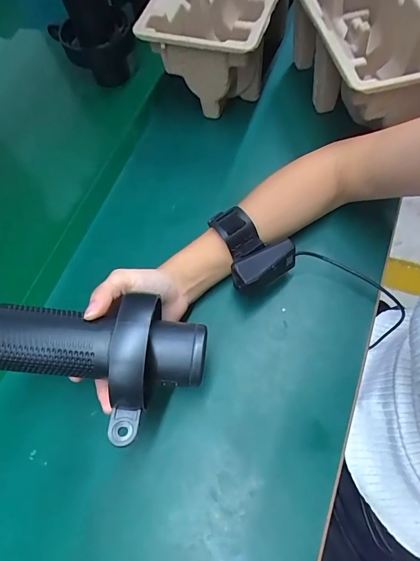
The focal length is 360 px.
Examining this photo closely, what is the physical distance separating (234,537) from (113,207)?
383 millimetres

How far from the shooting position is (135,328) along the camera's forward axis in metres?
0.291

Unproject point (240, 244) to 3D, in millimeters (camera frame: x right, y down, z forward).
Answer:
(32, -36, 376)

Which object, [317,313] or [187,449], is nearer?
[187,449]

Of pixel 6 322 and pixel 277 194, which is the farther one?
pixel 277 194

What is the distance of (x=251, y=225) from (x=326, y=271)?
98 mm

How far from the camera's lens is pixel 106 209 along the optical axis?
1.540ft

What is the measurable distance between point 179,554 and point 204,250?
0.279 m

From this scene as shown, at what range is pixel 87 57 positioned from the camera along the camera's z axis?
1.754 feet

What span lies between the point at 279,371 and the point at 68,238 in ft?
1.033

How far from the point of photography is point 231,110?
518mm

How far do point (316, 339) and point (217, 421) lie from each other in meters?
0.131

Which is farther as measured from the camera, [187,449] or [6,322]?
[187,449]

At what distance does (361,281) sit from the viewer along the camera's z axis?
377mm

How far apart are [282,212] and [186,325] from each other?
0.558 feet

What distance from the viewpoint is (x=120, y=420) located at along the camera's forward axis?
27.7 centimetres

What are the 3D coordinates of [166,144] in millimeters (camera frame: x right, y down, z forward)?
(-53, -172, 482)

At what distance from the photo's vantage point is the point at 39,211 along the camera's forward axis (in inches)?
48.89

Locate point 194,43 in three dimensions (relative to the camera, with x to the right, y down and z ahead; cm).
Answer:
(-1.5, -25.3, 41.5)

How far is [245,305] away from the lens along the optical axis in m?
0.396

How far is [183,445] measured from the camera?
13.30 inches

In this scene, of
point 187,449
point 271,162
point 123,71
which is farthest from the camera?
point 123,71

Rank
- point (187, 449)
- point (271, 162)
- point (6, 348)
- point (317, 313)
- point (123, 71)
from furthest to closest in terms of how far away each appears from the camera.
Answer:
point (123, 71) → point (271, 162) → point (317, 313) → point (187, 449) → point (6, 348)
